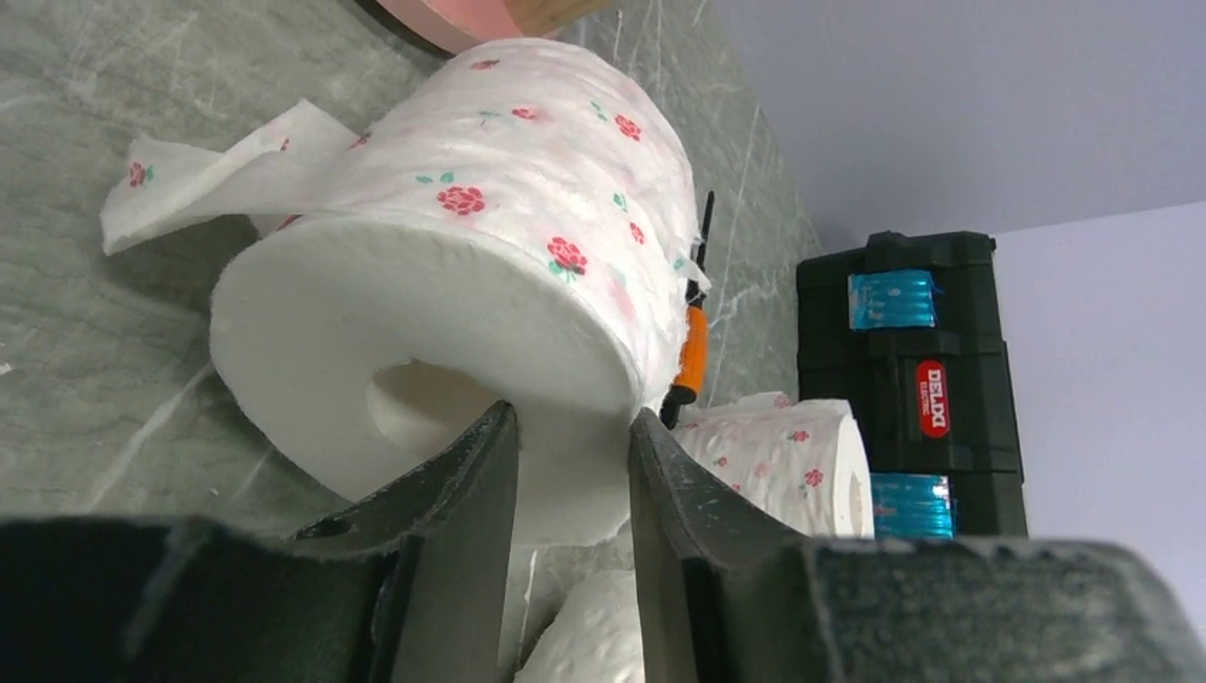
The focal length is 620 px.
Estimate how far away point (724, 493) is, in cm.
9.1
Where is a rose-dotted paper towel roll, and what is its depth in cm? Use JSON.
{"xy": [467, 271], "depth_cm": 11.5}
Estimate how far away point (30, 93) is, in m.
0.144
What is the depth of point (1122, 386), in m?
0.702
